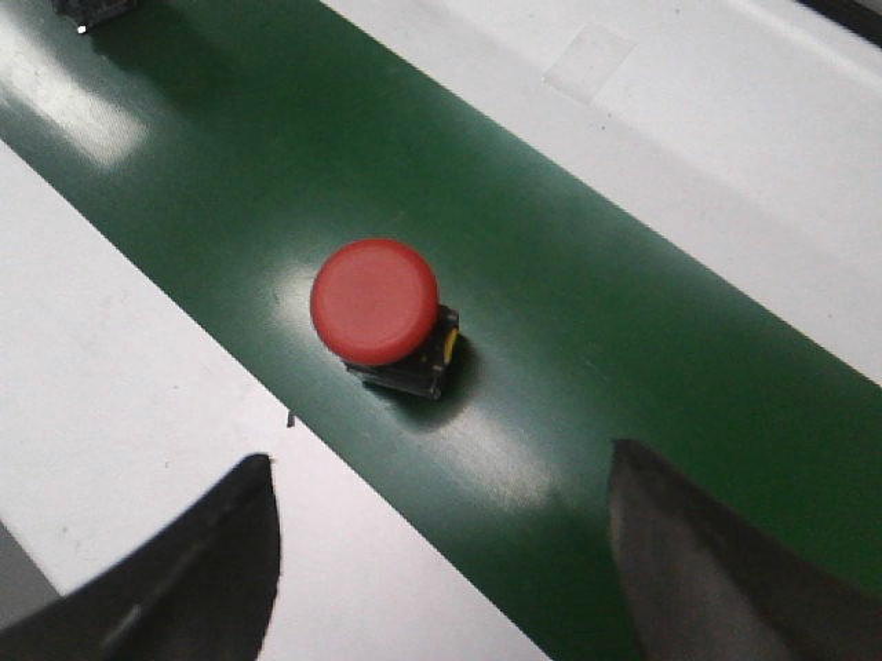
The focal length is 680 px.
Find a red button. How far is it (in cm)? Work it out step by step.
Position in the image: (375, 288)
Edges: (374, 238), (374, 364)
Size in pixels = 364 − 238 = 126 px
Actual size ≈ 3.8 cm
Distance = focal length × actual size ÷ size in pixels = 680 × 3.8 ÷ 126 = 20.5 cm
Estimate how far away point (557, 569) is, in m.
0.237
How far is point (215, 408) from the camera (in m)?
0.342
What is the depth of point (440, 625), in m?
0.302
